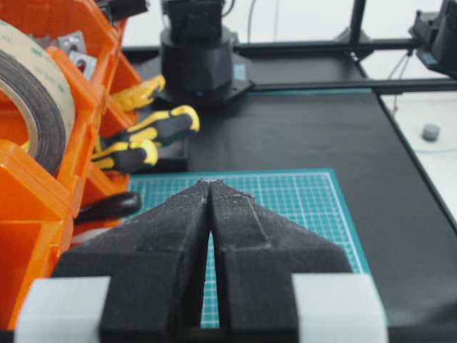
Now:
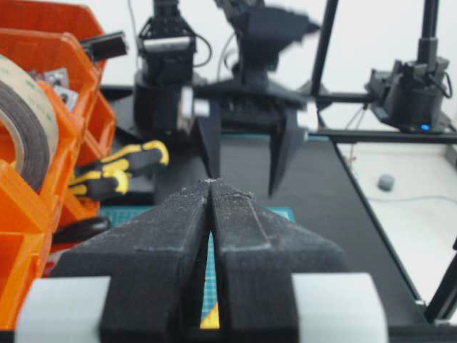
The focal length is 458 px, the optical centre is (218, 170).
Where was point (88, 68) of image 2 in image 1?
[106, 29]
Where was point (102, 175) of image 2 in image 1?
[129, 146]
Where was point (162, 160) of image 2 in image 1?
[192, 126]
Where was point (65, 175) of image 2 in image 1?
[86, 152]
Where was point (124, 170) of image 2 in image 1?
[152, 140]
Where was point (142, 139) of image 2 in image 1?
[171, 103]
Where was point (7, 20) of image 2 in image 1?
out of view
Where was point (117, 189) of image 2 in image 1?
[145, 160]
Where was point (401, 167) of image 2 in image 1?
[446, 115]
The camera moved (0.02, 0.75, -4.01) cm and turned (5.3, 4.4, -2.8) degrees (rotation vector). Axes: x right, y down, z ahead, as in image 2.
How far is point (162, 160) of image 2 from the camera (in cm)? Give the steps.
In image 1: (192, 126)
Lens distortion: small
With the camera's turn undone = (192, 126) rotated by (-5.3, -4.4, 2.8) degrees = (158, 166)
Disparity in y = 166 − 160 = 6 px, too small to triangulate
Estimated depth ≈ 47.4 cm
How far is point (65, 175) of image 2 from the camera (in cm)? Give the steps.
In image 1: (86, 152)
Lens distortion: small
With the camera's turn undone = (86, 152) rotated by (-5.3, -4.4, 2.8) degrees = (47, 187)
Disparity in x = 47 − 65 = -18 px
Pixels from centre = 47 − 218 = -171 px
Depth = (focal length × move right − pixels from centre × move ahead) ÷ disparity = (458 × 0.02 − (-171) × (-4.01)) ÷ (-18) = (9.16 − 685.71) ÷ (-18) = -676.55 ÷ (-18) = 37.6 cm
